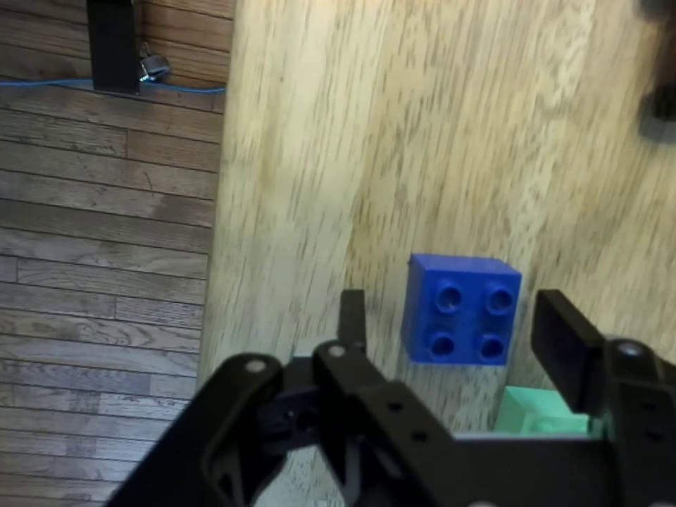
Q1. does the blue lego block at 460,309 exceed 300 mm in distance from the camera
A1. no

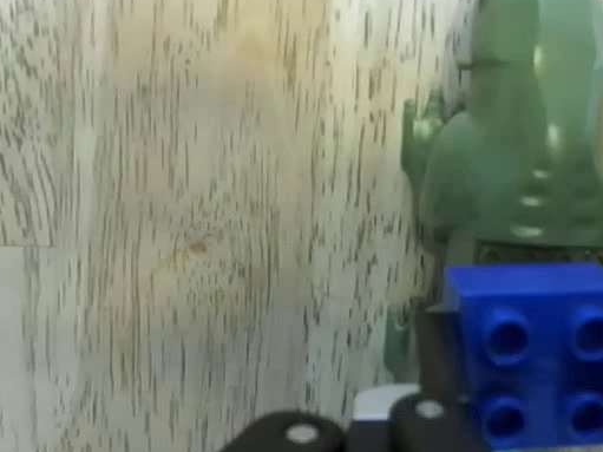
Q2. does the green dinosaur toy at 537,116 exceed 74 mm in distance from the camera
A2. yes

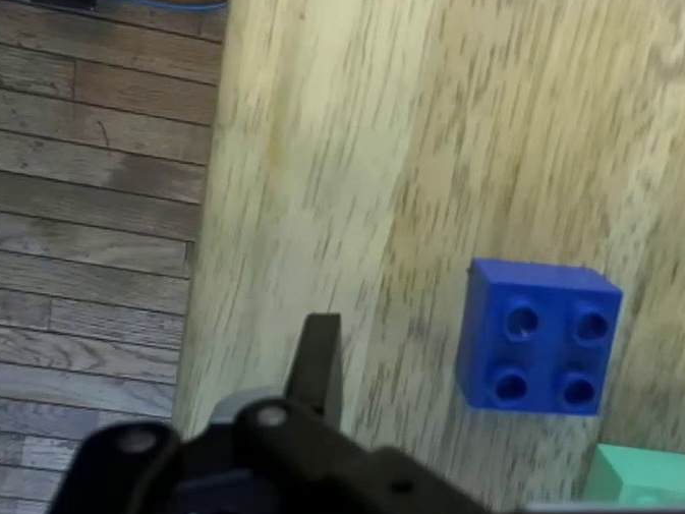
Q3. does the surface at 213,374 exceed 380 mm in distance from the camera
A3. no

